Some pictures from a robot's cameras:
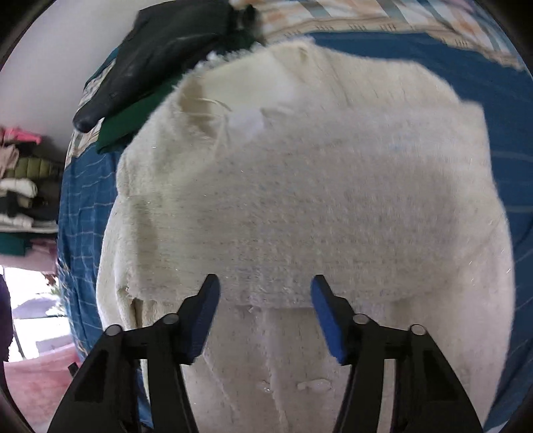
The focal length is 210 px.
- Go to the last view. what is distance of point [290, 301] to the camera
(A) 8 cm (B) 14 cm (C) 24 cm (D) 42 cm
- (B)
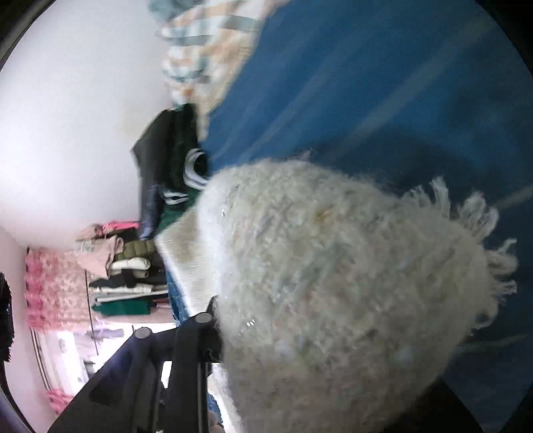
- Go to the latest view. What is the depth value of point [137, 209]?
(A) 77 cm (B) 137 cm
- (B)
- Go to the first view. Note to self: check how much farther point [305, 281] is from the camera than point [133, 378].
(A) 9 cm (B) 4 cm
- (A)
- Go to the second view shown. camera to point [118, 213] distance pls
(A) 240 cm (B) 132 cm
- (B)
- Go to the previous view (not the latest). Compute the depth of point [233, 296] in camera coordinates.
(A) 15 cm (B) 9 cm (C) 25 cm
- (A)
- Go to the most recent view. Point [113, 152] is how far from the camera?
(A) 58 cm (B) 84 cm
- (B)
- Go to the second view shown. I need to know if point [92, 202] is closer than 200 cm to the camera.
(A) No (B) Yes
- (B)
